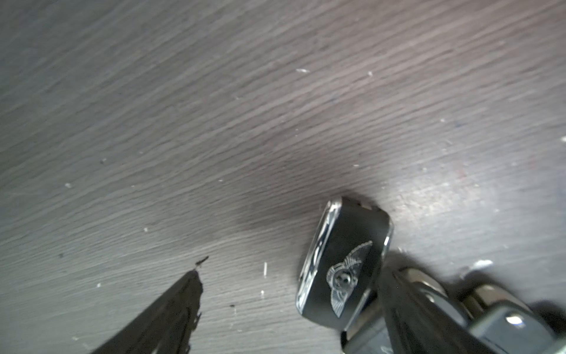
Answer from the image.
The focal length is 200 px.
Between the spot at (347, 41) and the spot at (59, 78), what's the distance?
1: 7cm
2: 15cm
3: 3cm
2: 15cm
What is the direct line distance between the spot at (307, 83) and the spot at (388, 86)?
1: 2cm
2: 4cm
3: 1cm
2: 4cm
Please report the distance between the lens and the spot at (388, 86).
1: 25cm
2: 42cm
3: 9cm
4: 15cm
3: 9cm
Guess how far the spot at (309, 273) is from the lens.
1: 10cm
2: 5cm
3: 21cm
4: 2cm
1: 10cm
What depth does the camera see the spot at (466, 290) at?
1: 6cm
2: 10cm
2: 10cm
